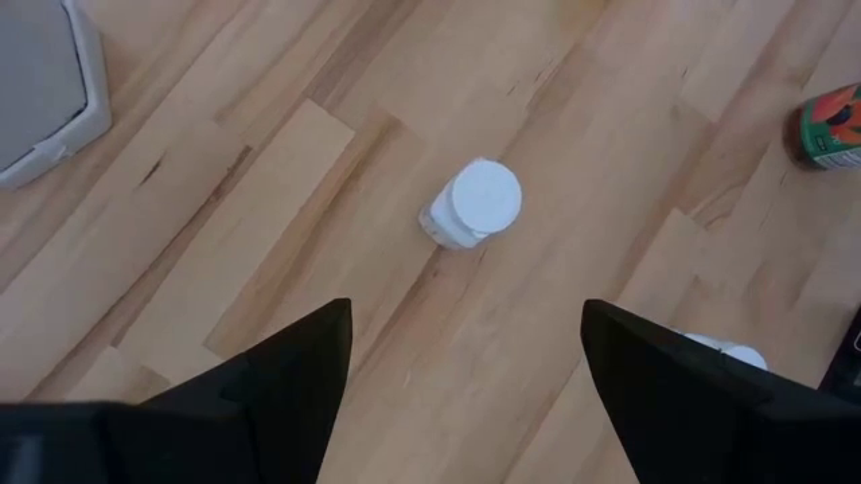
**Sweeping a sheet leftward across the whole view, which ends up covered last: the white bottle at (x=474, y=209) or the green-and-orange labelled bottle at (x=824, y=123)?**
The white bottle.

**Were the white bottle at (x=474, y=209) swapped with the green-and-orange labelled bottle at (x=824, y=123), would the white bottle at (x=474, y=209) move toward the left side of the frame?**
No.

